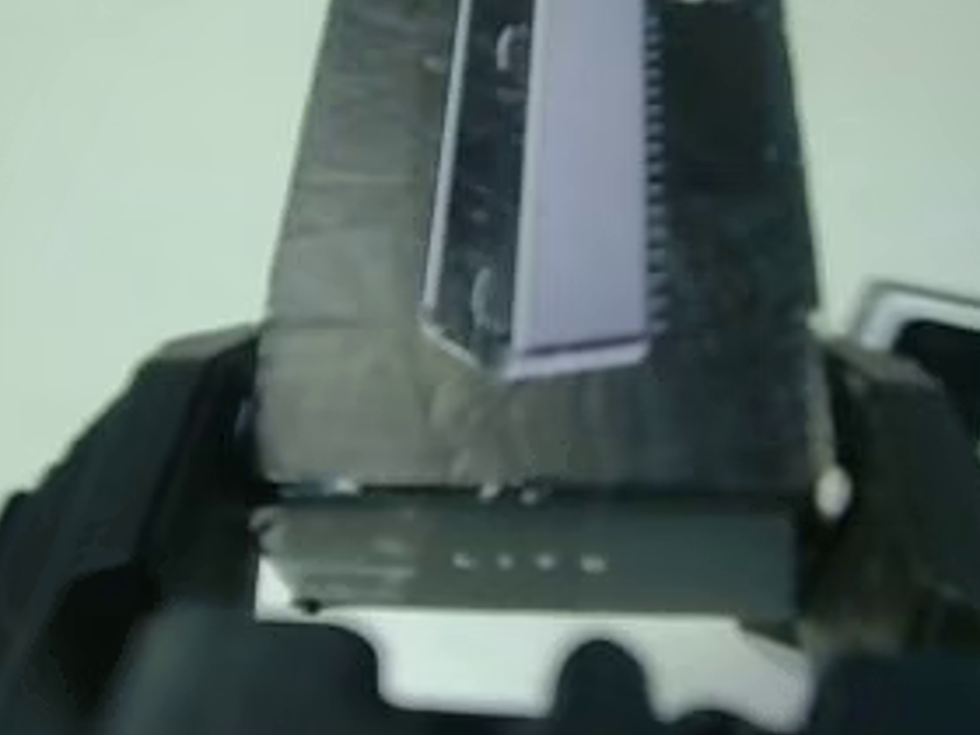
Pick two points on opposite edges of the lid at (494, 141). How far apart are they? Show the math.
Actual size ≈ 5.4 cm
Edges: (302, 141), (796, 141)
Size in the image = 796 - 302 = 494 px
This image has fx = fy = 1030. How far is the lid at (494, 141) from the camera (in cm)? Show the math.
Depth = focal length · actual size / size in the image = 1030 · 5.4 / 494 = 11.3 cm
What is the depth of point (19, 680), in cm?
6.8
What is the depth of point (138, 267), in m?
0.352
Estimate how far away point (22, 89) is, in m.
0.444
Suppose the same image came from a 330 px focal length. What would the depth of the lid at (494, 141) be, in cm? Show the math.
Depth = focal length · actual size / size in the image = 330 · 5.4 / 494 = 3.6 cm
